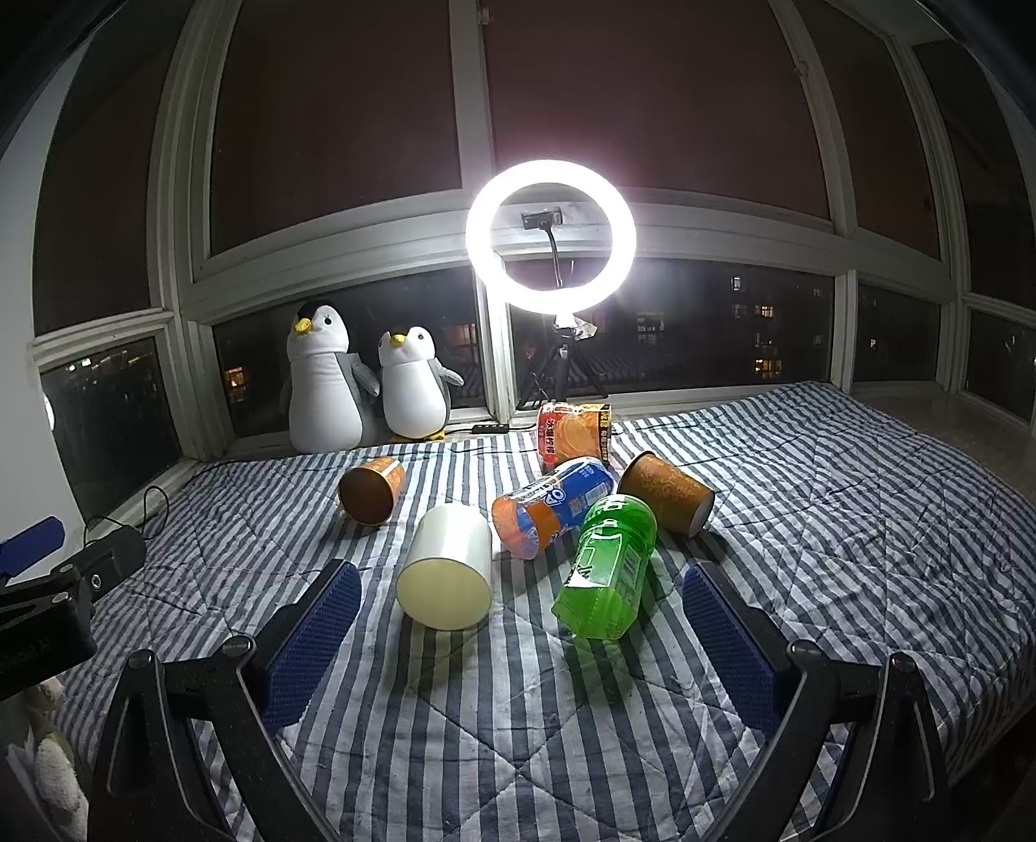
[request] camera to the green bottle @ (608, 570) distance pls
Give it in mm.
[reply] Somewhere near 270 mm.
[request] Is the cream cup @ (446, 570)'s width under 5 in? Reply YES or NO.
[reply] YES
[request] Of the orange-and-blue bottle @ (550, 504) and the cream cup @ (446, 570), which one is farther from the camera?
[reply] The farther one is the orange-and-blue bottle.
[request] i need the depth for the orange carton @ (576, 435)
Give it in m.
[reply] Somewhere near 0.533 m.
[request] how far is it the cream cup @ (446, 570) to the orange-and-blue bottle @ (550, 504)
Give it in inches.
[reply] ~5.1 in
